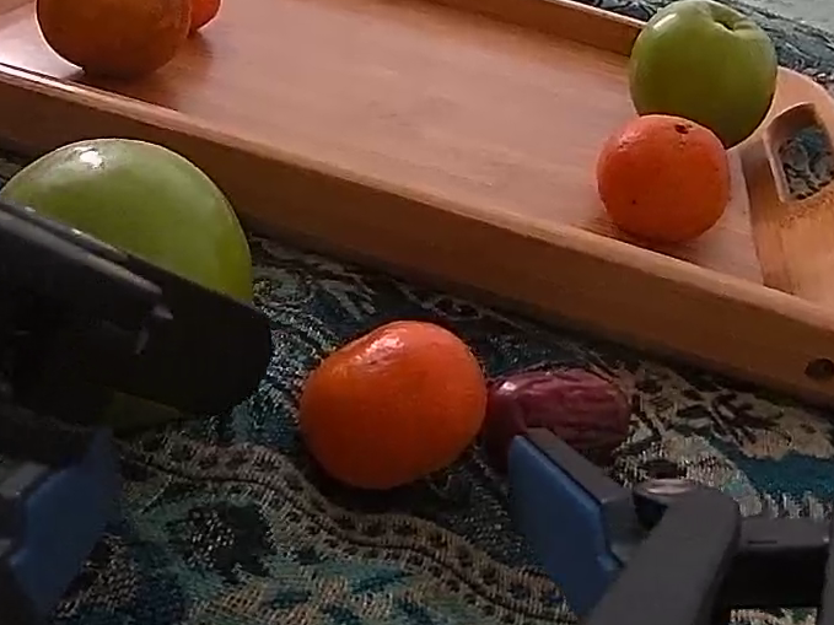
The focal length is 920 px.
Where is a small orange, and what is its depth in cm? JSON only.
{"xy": [388, 411], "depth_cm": 16.1}
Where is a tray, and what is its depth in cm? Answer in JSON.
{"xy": [388, 112], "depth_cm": 31.6}
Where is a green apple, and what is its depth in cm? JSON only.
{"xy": [701, 63], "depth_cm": 30.7}
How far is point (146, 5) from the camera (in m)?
0.277
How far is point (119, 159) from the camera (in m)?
0.171
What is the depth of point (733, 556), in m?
0.082
